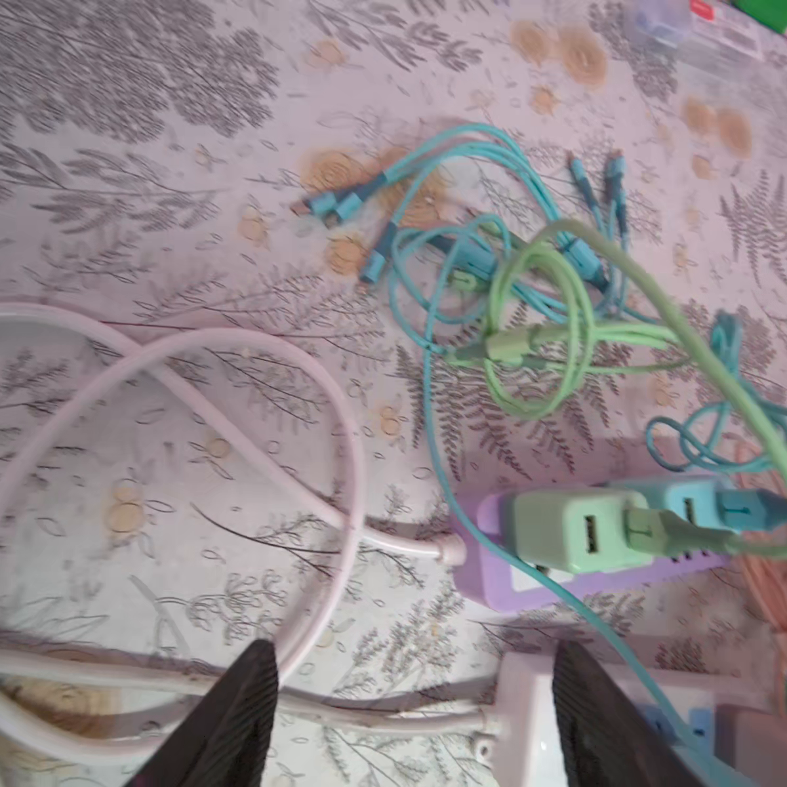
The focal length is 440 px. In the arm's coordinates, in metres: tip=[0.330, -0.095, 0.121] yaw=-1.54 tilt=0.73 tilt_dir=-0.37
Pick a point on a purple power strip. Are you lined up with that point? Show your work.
Purple power strip: pixel (482, 578)
Where the gripper would land if it went straight down: (335, 589)
Gap right in the image ≈ 0.062 m
Gap up in the image ≈ 0.003 m
Image right, in the arm's axes = (cos(yaw), sin(yaw)) = (cos(-1.54), sin(-1.54)) = (0.031, -1.000)
Image up, in the arm's axes = (-sin(yaw), cos(yaw)) = (1.000, 0.031)
Move = gap right · image right + gap up · image up = 0.062 · (0.031, -1.000) + 0.003 · (1.000, 0.031) = (0.005, -0.062) m
New position = tip + move = (0.330, -0.095) + (0.005, -0.062) = (0.335, -0.157) m
Length of the move = √(0.005² + (-0.062)²) = 0.062 m
Lined up (within 0.02 m)? 0.062 ≥ 0.02, so no
